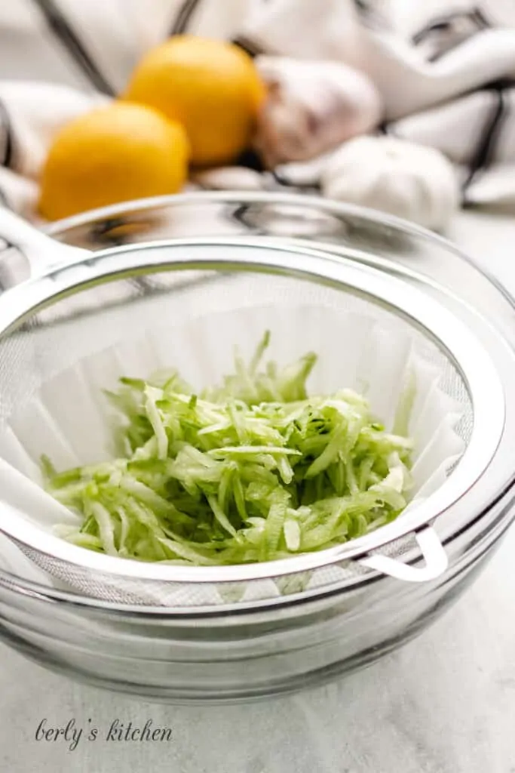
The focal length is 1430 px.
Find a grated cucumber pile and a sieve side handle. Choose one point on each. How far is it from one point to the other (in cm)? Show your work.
Grated cucumber pile: pixel (237, 469), depth ~ 45.8 cm
Sieve side handle: pixel (409, 571), depth ~ 40.9 cm
Gap in the image plane ~ 5.6 cm
Depth gap = 45.8 - 40.9 = 4.9 cm
Straight-line distance = sqrt(gap in the image plane**2 + depth gap**2) = sqrt(5.6**2 + 4.9**2) = 7.4 cm
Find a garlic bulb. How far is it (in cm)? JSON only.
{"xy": [394, 180], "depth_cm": 68.4}
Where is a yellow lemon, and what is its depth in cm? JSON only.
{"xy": [111, 159], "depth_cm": 66.5}
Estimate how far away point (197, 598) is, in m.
0.406
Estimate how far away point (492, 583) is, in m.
0.491
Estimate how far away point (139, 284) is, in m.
0.536
